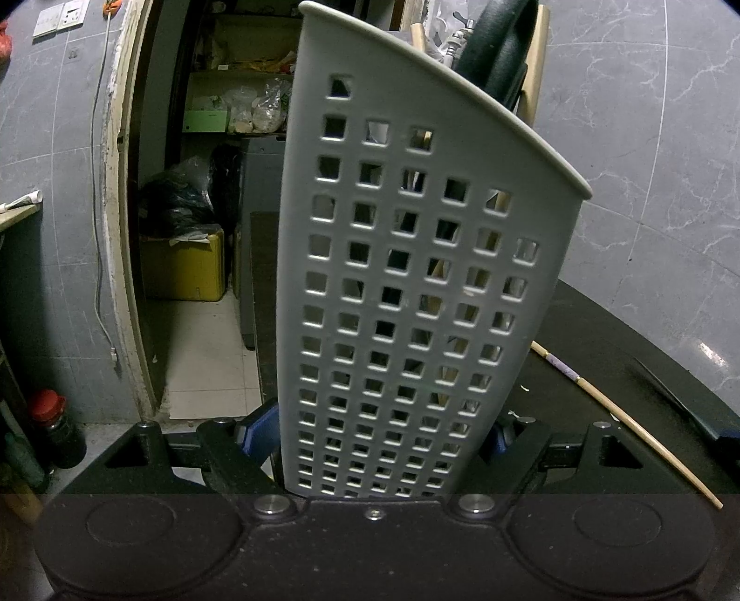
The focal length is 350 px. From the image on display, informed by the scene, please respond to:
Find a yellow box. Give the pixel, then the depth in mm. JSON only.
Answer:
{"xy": [184, 263], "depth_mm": 1573}

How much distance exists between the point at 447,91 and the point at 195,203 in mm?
1806

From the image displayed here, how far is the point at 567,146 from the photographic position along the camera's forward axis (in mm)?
498

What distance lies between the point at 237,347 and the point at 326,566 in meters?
1.52

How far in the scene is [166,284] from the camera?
159.2cm

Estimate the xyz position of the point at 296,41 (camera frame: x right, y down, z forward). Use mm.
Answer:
(-436, -1545, 1615)

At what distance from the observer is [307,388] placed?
0.339 ft

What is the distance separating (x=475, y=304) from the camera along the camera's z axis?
8.4cm

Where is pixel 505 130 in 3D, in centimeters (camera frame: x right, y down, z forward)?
(2.9, -3.7, 6.5)

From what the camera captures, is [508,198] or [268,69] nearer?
[508,198]

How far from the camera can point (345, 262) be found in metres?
0.08

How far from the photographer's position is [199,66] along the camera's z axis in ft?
4.88

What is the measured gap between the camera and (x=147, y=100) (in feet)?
4.54

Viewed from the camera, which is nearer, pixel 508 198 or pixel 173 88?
pixel 508 198

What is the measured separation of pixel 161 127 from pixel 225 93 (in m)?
0.42

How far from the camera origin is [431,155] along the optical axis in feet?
0.23

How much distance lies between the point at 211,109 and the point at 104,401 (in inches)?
64.46

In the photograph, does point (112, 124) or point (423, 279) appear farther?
point (112, 124)

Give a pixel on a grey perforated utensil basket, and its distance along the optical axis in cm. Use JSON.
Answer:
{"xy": [417, 296], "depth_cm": 8.5}
